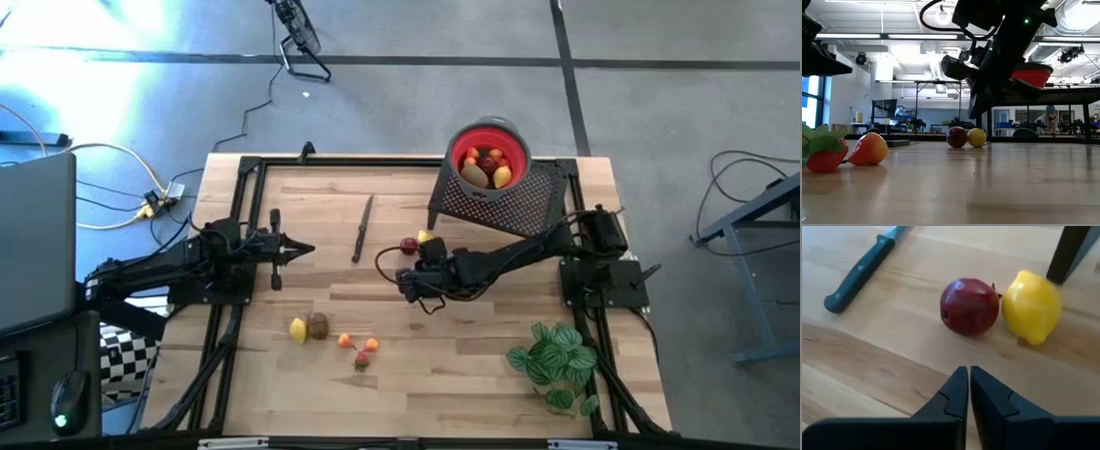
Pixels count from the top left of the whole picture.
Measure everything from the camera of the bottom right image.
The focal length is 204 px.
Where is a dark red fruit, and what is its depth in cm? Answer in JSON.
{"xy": [969, 307], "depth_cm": 15.1}
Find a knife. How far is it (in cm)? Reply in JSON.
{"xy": [857, 271], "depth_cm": 22.0}
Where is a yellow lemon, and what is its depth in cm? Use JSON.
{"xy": [1032, 305], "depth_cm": 14.7}
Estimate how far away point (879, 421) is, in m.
0.03
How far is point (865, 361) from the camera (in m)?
0.19
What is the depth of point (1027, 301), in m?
0.15
